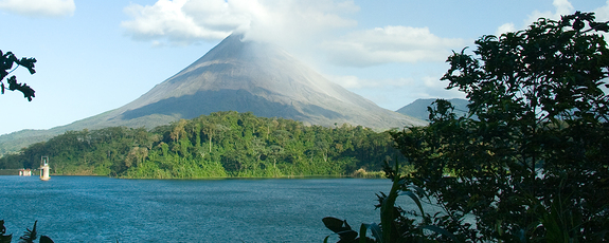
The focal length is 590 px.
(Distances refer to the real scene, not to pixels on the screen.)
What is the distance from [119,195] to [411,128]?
2076 inches

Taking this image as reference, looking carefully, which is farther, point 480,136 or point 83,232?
point 83,232

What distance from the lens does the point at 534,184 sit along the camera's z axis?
16.5ft

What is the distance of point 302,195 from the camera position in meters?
51.2

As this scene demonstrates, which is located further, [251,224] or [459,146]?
[251,224]

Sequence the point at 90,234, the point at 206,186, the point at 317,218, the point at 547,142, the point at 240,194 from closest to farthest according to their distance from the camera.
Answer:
the point at 547,142, the point at 90,234, the point at 317,218, the point at 240,194, the point at 206,186

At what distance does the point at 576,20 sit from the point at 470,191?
5.95 feet

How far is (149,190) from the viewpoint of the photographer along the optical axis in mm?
64172

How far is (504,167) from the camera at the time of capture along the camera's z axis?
5.60 metres

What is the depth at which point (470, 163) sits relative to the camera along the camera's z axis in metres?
5.32

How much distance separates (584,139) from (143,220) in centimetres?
3185

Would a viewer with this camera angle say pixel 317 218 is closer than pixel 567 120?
No

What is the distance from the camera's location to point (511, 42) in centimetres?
550

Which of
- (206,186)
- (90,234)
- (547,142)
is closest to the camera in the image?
(547,142)

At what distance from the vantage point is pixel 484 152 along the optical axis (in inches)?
207

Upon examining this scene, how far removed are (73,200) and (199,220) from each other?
2145 cm

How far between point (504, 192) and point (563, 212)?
11.0 ft

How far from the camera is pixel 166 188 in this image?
6776cm

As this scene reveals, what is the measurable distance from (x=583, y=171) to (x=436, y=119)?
140 cm

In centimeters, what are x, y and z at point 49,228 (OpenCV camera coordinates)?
(-1321, 556, 2933)

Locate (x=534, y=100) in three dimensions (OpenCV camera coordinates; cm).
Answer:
(202, -18, 535)

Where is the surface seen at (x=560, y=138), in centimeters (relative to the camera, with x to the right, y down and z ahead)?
(214, 15, 507)

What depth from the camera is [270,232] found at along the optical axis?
27076mm
